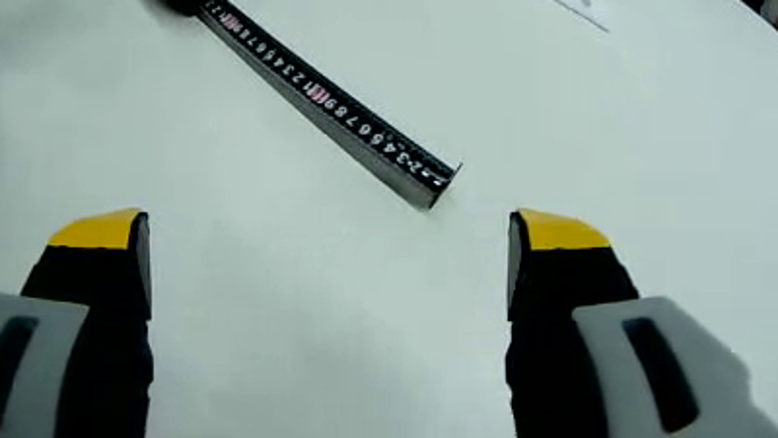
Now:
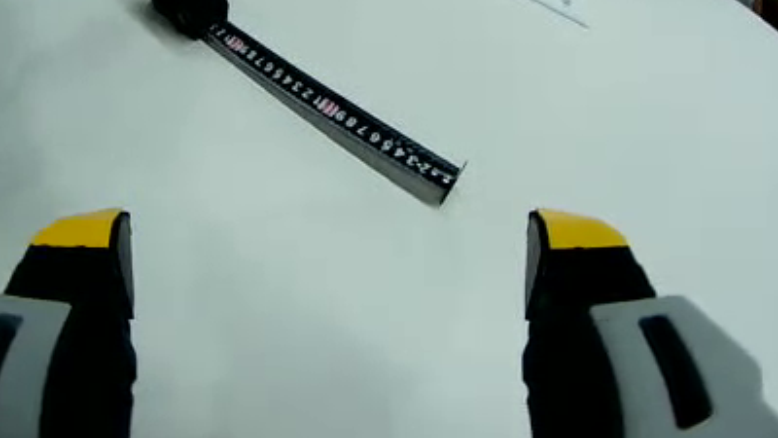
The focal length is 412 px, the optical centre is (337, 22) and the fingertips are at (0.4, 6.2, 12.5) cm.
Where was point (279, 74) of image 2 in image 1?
[270, 56]
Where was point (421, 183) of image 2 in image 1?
[410, 184]
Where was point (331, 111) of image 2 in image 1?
[321, 98]
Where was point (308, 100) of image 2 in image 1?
[298, 85]
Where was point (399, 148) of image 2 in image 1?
[390, 144]
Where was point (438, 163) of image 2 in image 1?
[431, 162]
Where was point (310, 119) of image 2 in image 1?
[299, 107]
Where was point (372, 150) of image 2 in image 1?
[361, 144]
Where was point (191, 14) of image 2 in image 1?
out of view
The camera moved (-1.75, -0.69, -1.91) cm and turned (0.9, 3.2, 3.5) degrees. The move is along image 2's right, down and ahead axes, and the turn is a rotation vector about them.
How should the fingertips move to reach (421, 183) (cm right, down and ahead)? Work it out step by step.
Same point in image 1: (410, 184)
Lens distortion: small
Without the rotation = (410, 184) rotated by (-0.9, -3.2, -3.5) degrees = (397, 186)
Shift in x = 397 - 421 = -24 px
Pixels from centre = 397 - 337 = 60 px
Depth = (focal length × move right - pixels from centre × move ahead) / shift = (412 × (-1.75) - 60 × (-1.91)) / (-24) = (-721 - (-114.6)) / (-24) = -606.4 / (-24) = 25.3 cm
Right of the camera ≈ 5.5 cm
Down from the camera ≈ 10.6 cm
Offset = (right, down, depth) - fingertips = (5.5, 10.6, 25.3) - (0.4, 6.2, 12.5) = (5.1, 4.4, 12.8) cm
Would closing now pinch that exact spot? no
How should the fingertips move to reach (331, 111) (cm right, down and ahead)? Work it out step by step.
Same point in image 1: (321, 98)
Lens distortion: small
Without the rotation = (321, 98) rotated by (-0.9, -3.2, -3.5) degrees = (303, 107)
Shift in x = 303 - 331 = -28 px
Pixels from centre = 303 - 337 = -34 px
Depth = (focal length × move right - pixels from centre × move ahead) / shift = (412 × (-1.75) - (-34) × (-1.91)) / (-28) = (-721 - 64.94) / (-28) = -785.94 / (-28) = 28.1 cm
Right of the camera = (x - centre x) × depth / focal length = (331 - 337) × 28.1 / 412 = -0.4 cm
Down from the camera = (y - centre y) × depth / focal length = (111 - 22) × 28.1 / 412 = 6.1 cm
Offset = (right, down, depth) - fingertips = (-0.4, 6.1, 28.1) - (0.4, 6.2, 12.5) = (-0.8, -0.1, 15.6) cm
Would closing now pinch that exact spot? no
